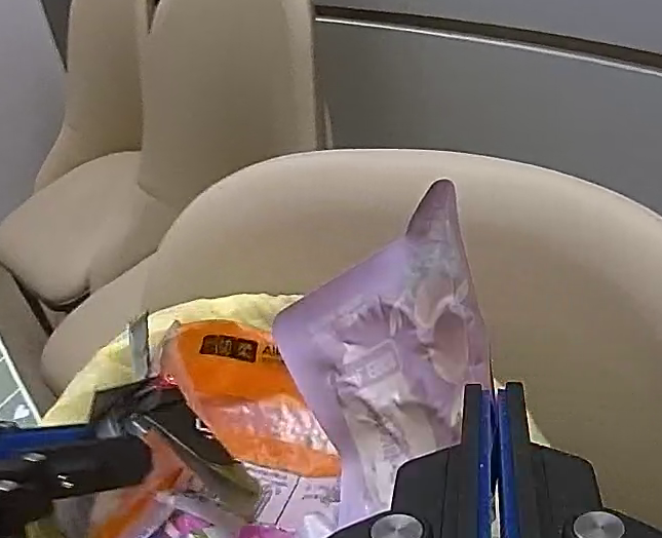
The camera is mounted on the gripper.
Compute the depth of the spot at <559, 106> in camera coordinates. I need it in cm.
approx. 73.0cm
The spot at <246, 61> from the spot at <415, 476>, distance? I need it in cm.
approx. 84.6cm
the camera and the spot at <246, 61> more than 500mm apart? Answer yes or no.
yes
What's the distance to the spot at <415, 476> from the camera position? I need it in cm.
approx. 9.6cm
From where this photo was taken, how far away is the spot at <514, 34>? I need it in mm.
approx. 724mm
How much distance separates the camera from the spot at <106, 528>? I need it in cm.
approx. 22.5cm
